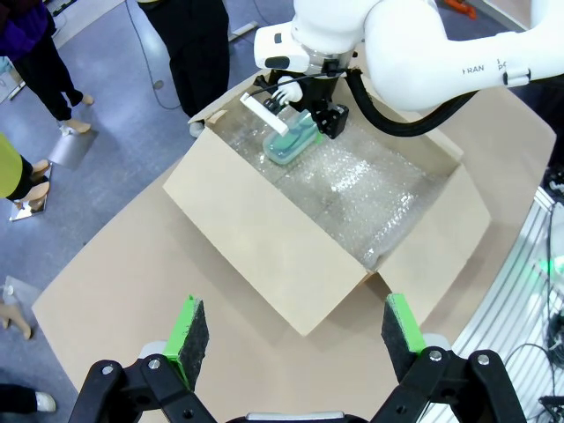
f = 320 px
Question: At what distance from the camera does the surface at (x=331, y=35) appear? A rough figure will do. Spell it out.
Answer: thirty-three centimetres

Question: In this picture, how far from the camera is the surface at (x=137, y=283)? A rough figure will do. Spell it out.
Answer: fifty-two centimetres

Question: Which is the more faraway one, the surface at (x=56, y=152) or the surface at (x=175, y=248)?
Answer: the surface at (x=56, y=152)

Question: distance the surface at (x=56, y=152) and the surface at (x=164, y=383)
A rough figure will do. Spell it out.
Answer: two hundred twenty-four centimetres

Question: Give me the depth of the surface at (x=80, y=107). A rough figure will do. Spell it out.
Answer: one hundred eighty-seven centimetres

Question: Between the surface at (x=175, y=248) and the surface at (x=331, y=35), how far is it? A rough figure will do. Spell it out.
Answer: forty-two centimetres

